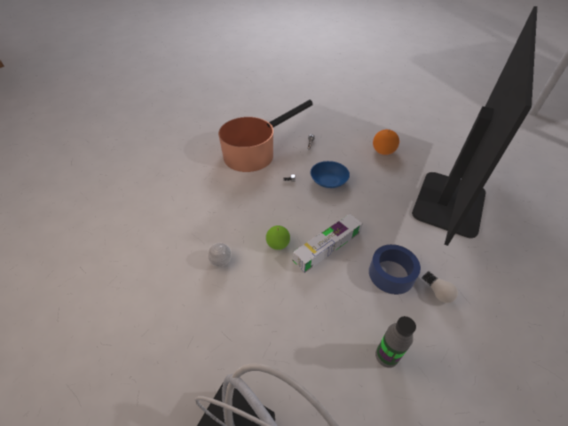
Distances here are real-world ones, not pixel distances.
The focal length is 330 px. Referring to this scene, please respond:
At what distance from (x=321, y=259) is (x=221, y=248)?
242mm

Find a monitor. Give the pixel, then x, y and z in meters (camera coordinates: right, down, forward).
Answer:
(490, 150), at (0.376, -0.114, 0.595)

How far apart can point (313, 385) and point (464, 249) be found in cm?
50.5

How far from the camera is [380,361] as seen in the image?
63.0cm

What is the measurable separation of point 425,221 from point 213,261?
561mm

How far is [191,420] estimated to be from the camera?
1.878 feet

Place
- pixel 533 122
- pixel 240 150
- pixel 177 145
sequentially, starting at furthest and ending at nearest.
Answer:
pixel 533 122, pixel 177 145, pixel 240 150

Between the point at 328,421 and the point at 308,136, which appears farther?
the point at 308,136

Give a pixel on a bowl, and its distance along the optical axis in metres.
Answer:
[329,174], 1.012 metres

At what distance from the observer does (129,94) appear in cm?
136.8

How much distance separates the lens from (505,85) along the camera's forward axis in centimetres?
72.2

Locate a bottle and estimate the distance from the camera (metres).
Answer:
[396,342], 0.555 metres

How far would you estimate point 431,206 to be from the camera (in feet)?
2.98

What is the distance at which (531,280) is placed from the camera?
76.1 centimetres

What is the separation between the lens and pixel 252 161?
998 mm

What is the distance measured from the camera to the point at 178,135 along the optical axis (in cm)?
116.4

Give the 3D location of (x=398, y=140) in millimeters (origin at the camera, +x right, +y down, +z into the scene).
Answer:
(362, -230, 1037)

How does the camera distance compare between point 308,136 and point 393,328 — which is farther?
point 308,136

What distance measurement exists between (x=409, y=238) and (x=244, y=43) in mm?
1432

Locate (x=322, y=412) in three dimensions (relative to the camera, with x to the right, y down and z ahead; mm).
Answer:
(54, 278, 455)
